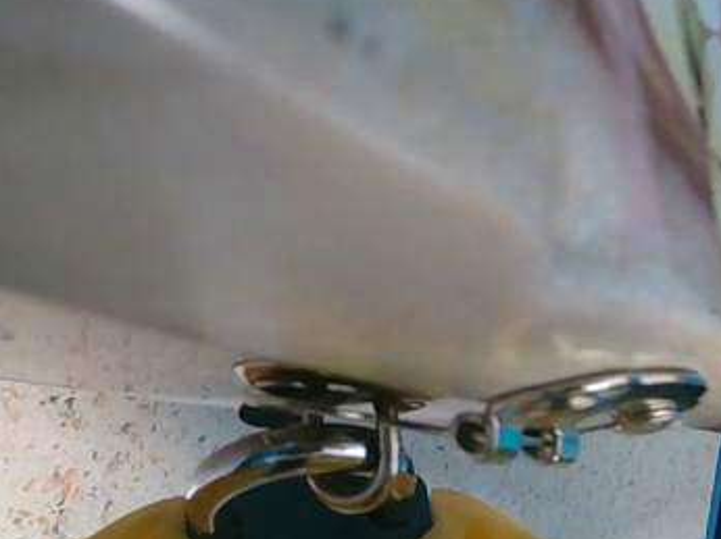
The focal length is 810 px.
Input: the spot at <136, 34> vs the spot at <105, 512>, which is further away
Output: The spot at <105, 512>
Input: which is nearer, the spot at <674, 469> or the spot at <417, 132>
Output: The spot at <417, 132>
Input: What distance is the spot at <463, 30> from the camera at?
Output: About 0.063 meters
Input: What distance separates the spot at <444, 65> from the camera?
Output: About 0.061 meters
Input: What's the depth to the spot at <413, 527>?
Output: About 0.083 meters
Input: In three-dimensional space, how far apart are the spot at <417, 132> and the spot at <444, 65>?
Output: About 0.006 meters
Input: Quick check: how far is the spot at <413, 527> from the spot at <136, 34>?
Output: About 0.057 meters
